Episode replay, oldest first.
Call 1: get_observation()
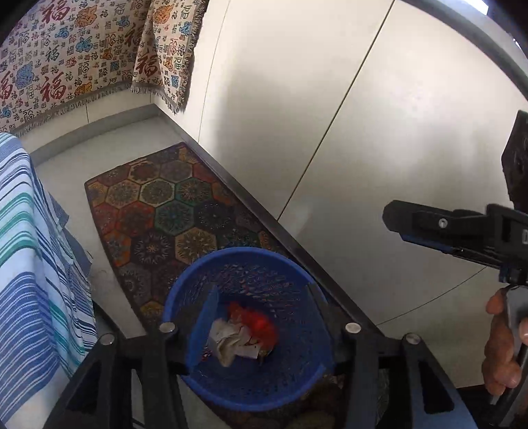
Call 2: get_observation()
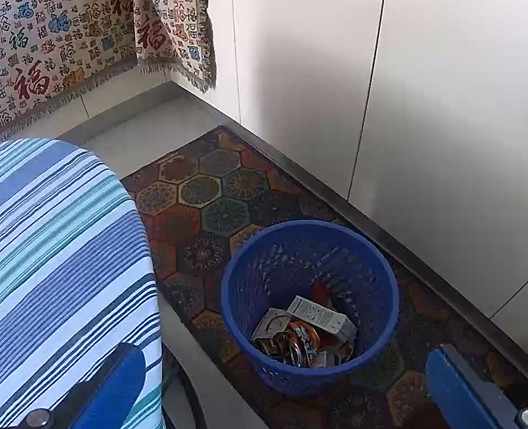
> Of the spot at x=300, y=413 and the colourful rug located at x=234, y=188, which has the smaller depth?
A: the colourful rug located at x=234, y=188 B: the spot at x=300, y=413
B
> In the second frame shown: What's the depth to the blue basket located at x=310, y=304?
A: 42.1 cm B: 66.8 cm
B
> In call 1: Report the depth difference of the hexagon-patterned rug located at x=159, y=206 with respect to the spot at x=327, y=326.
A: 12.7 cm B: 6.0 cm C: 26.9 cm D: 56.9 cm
D
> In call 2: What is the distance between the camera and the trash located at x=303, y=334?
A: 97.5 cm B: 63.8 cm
B
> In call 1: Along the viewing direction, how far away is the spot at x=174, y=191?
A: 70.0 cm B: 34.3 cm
A
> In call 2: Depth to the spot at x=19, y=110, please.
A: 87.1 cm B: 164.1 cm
A
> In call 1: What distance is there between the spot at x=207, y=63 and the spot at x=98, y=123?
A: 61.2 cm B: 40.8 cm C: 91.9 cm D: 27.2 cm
A
